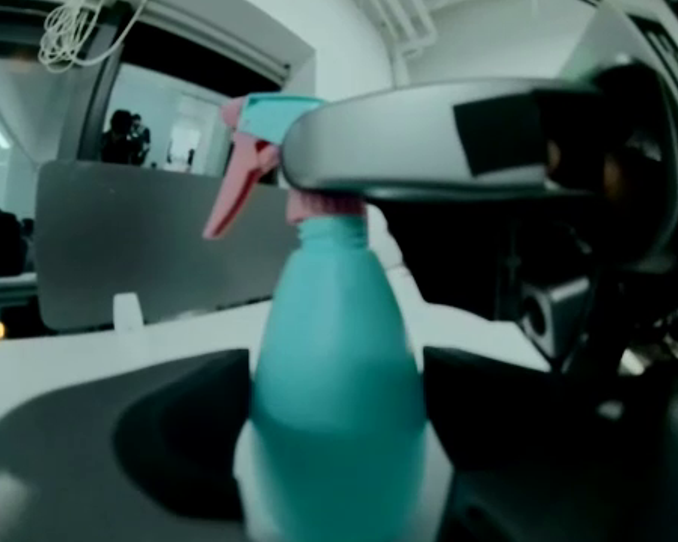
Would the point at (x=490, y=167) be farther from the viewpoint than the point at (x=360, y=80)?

no

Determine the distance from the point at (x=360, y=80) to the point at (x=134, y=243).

143.5 cm

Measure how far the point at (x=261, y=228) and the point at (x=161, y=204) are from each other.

19.1 cm

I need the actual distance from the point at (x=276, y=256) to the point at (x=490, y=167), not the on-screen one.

46.2 cm

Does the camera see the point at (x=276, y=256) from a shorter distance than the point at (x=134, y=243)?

no

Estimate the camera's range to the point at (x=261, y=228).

43.7 cm

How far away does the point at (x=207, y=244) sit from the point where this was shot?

35.7 cm

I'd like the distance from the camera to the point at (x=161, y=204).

28.9 cm

